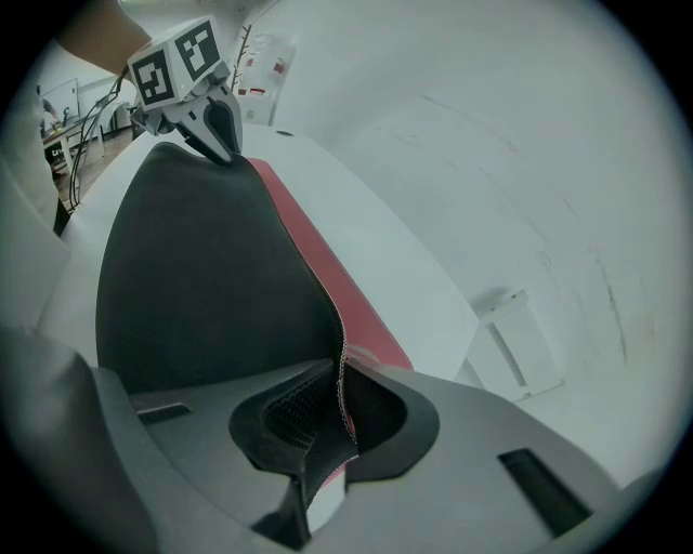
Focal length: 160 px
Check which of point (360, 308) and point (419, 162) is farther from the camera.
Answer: point (419, 162)
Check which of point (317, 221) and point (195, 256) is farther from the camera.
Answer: point (317, 221)
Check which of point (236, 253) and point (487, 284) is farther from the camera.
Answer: point (487, 284)
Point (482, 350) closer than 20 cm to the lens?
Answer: No
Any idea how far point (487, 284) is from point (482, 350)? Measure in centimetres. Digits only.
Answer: 19.7
